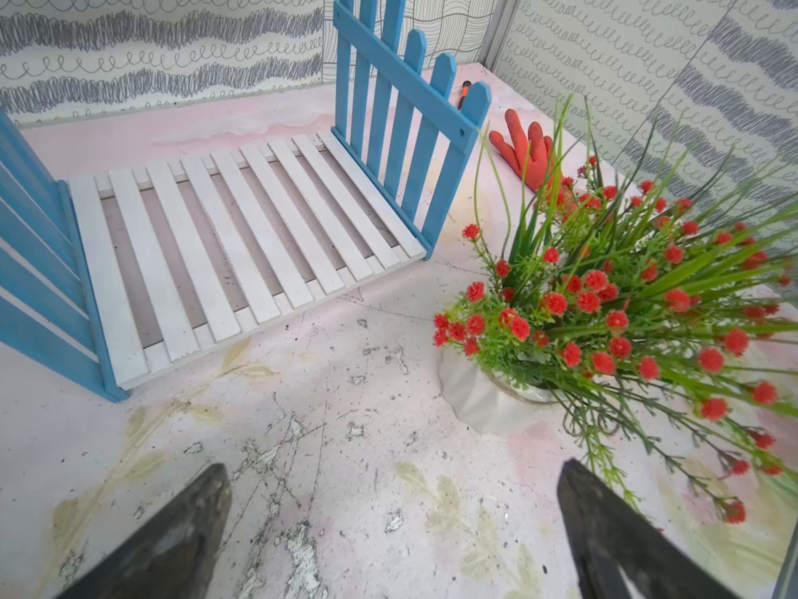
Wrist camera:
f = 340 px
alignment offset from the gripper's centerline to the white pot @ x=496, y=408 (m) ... right by 0.070, then down by 0.085
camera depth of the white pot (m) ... 0.234
